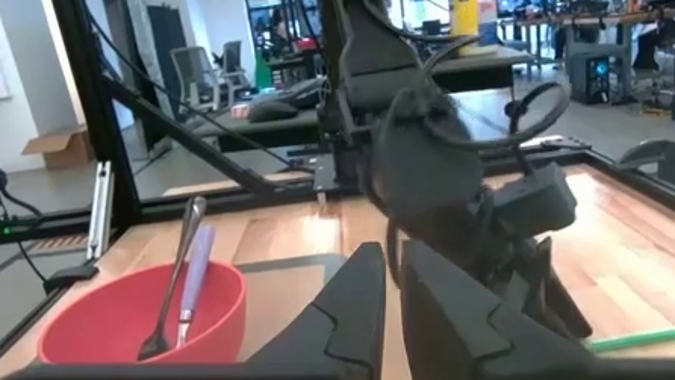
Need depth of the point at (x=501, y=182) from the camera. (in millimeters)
The point at (x=501, y=182) sits 725 mm from the camera.
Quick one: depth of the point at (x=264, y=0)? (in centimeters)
The range from the camera to the point at (x=264, y=0) is 505.9 cm.
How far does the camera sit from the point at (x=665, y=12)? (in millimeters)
The camera sees the point at (x=665, y=12) at a depth of 4373 mm.
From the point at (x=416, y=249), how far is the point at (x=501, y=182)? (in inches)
The real-world distance between the point at (x=416, y=249) and the point at (x=501, y=182) is approximately 26.2 in.
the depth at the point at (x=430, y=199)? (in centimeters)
The point at (x=430, y=199) is at a depth of 29.1 cm.
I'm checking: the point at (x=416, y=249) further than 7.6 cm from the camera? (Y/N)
Y.
